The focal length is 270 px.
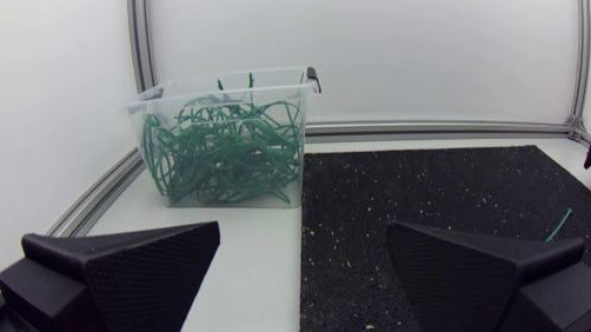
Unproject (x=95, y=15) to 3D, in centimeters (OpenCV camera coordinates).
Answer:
(-39.4, -28.7, 35.0)

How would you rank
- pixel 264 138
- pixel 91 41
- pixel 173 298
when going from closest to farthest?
pixel 173 298 < pixel 264 138 < pixel 91 41

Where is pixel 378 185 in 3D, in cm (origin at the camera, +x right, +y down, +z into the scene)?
(12.8, 3.1, 40.0)

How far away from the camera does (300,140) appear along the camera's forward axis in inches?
12.93

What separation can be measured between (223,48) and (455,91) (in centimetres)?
57.2

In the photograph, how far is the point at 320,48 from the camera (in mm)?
543

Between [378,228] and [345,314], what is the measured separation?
128 mm

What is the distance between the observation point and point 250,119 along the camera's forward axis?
31.0 cm

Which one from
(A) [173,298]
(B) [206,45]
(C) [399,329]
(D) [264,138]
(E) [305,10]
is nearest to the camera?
(A) [173,298]

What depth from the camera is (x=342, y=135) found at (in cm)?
58.7

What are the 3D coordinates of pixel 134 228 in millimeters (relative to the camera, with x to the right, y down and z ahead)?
(-242, 96, 343)

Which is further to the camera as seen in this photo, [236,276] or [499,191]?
[499,191]

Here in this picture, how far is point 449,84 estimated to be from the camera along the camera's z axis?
0.562m

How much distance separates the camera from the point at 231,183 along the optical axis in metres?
0.365

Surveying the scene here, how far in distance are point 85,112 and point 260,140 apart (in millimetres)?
351

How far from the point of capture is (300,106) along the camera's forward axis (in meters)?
0.299

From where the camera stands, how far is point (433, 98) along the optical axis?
22.87 inches

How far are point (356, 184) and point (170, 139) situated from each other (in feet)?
0.923

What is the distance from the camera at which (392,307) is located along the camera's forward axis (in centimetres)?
21.0

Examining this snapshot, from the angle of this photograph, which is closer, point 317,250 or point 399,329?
point 399,329

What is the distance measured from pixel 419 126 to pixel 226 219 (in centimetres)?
46.8

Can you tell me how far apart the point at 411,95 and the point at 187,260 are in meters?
0.622

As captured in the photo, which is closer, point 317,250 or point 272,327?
point 272,327
